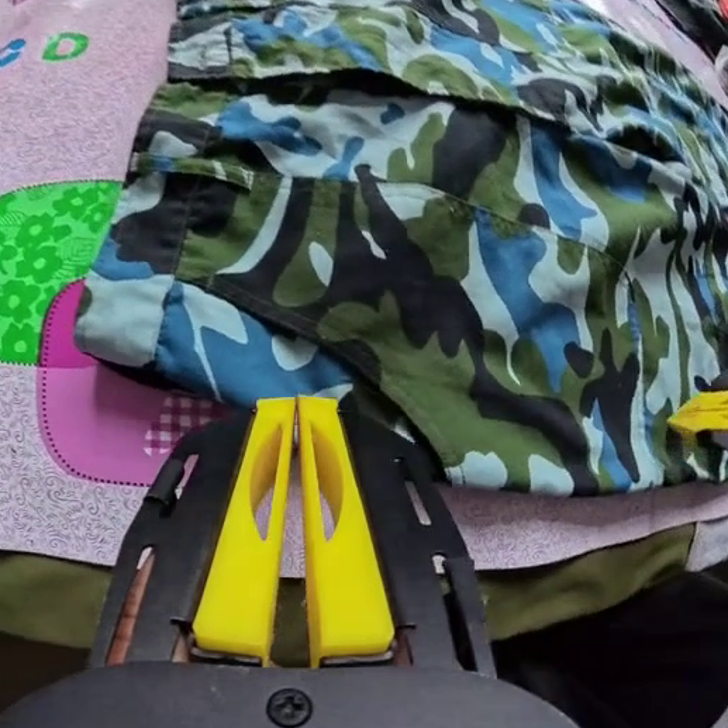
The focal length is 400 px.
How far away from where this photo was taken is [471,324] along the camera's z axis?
0.22 metres

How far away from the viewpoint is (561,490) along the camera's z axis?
0.692 ft

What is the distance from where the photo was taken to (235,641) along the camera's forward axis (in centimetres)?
5.3

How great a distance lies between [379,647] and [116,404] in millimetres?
174

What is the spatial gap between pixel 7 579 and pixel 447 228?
320 millimetres

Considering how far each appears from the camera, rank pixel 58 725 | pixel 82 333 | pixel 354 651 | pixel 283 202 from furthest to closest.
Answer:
pixel 283 202 → pixel 82 333 → pixel 354 651 → pixel 58 725

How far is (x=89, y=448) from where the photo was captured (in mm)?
164

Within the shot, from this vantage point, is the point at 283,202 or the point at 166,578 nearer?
the point at 166,578

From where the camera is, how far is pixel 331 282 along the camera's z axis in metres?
0.20

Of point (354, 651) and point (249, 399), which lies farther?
point (249, 399)

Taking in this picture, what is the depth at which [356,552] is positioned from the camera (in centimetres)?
7.4

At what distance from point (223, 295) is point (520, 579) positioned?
242 millimetres

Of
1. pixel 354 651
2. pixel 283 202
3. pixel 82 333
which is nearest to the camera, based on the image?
pixel 354 651

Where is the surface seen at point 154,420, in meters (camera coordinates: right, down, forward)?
(-0.103, 0.027, 0.176)

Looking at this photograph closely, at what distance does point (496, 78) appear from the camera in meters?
0.26

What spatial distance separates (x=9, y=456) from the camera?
0.482ft

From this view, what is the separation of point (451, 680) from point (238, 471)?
0.210 feet

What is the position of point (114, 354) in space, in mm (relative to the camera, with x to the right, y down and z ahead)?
(-111, -7, 155)

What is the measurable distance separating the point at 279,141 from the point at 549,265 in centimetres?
17.4

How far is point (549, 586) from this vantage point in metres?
0.23

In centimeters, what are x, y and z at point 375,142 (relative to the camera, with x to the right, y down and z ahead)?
(1.1, -13.1, 22.0)

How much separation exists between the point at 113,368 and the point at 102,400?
18mm

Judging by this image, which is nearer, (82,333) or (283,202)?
(82,333)
